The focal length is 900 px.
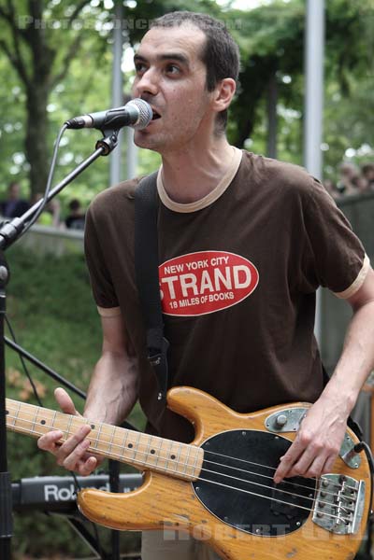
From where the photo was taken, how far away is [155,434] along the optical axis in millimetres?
3363

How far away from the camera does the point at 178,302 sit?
3.21 meters

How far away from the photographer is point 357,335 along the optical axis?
3201mm

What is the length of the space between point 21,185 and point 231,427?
671 inches

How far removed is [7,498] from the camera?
8.37ft

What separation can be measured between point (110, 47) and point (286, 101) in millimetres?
2995

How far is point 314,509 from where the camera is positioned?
3.12 meters

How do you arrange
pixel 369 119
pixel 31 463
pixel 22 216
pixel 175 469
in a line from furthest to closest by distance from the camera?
pixel 369 119 → pixel 31 463 → pixel 175 469 → pixel 22 216

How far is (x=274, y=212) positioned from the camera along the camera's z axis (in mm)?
3143

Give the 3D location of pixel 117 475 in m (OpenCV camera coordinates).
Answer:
(-0.31, 0.87, 4.02)

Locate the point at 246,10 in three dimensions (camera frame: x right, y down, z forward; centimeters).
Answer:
(88, -398, 1329)

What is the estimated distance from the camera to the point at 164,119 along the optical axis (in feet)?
10.1

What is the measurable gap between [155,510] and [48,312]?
7.72 metres

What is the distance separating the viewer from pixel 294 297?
10.6 feet

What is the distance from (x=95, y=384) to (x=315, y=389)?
855 mm

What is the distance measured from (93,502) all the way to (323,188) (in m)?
1.33

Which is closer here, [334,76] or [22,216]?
[22,216]

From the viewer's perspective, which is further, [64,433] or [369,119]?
[369,119]

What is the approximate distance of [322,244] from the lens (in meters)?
3.14

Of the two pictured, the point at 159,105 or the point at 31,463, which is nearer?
the point at 159,105

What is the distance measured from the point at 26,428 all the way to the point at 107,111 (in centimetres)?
112

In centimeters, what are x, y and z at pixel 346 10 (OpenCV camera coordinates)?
(235, -397, 1327)

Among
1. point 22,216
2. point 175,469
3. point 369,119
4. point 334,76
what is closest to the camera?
point 22,216
